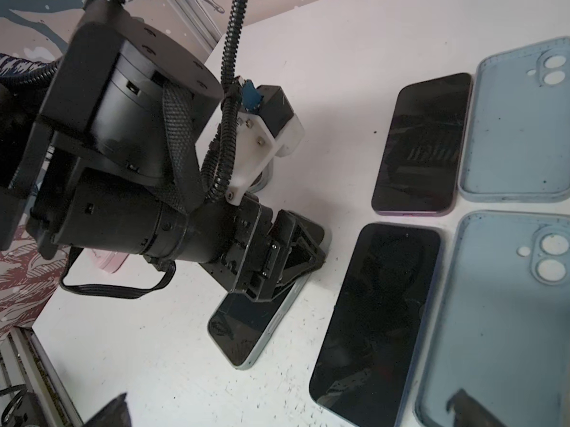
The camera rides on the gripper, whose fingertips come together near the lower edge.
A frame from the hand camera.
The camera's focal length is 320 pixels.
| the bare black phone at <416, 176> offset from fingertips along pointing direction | 0.220 m |
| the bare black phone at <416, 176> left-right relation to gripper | Right |
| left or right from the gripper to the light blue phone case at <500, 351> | Right |
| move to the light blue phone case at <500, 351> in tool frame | Right by 0.131 m / down by 0.068 m / forward by 0.090 m |
